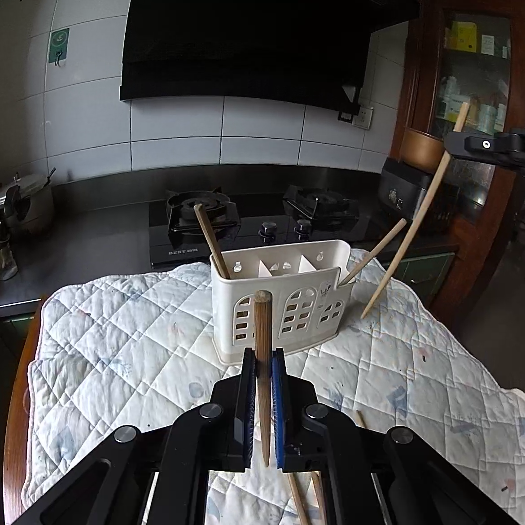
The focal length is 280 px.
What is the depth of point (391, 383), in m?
0.362
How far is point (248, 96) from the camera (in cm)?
78.5
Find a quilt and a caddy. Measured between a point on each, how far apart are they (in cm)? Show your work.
Quilt: pixel (128, 337), depth ≈ 38.8 cm
Caddy: pixel (280, 301), depth ≈ 32.7 cm
Difference across the image ≈ 23.9 cm
Depth difference = 38.8 − 32.7 = 6.1 cm
Distance = √(difference across the image² + depth difference²) = √(23.9² + 6.1²) = 24.7 cm
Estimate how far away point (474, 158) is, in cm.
14.1
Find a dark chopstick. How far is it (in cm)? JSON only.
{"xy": [262, 328], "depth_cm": 11.6}
